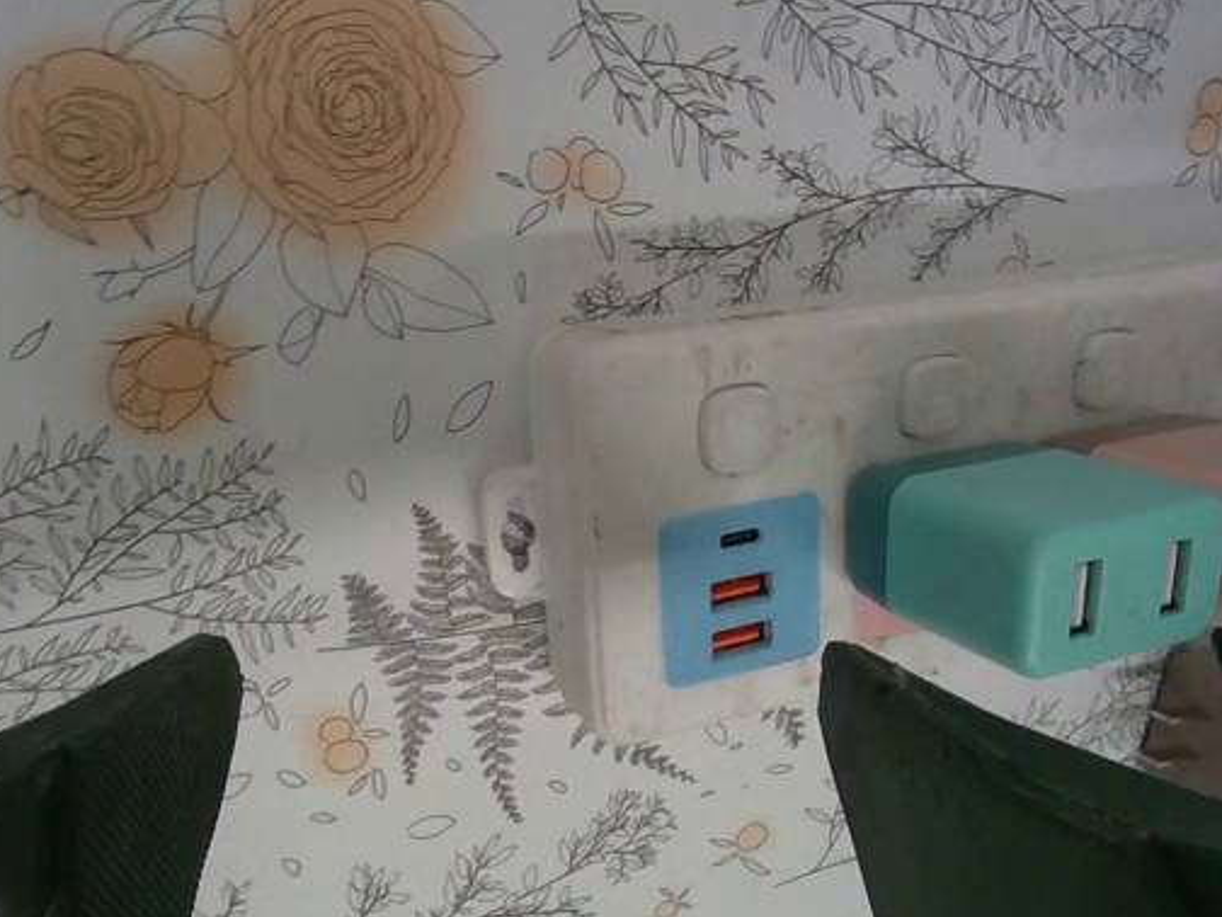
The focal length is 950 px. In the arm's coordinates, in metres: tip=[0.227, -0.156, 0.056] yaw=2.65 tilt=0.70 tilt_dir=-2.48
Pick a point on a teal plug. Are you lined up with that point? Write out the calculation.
Teal plug: pixel (1036, 559)
Going straight down, the gripper lands at: (451, 577)
Offset right in the image ≈ 0.073 m
Offset up in the image ≈ 0.016 m
Image right, in the arm's axes = (cos(yaw), sin(yaw)) = (cos(2.65), sin(2.65)) = (-0.882, 0.472)
Image up, in the arm's axes = (-sin(yaw), cos(yaw)) = (-0.472, -0.882)
Move = offset right * image right + offset up * image up = 0.073 * (-0.882, 0.472) + 0.016 * (-0.472, -0.882) = (-0.072, 0.020) m
Goal = tip + move = (0.227, -0.156) + (-0.072, 0.020) = (0.155, -0.136) m
Length of the move = sqrt((-0.072)^2 + 0.020^2) = 0.075 m
Lined up (within 0.02 m)? 0.075 >= 0.02, so no
